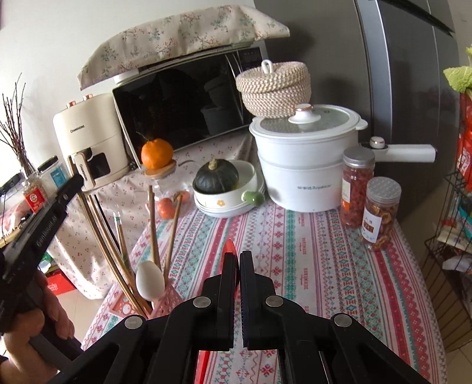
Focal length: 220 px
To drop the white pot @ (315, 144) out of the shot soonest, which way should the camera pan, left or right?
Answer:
left
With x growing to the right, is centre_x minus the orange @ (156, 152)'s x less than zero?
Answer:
no
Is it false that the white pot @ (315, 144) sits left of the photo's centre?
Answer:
yes
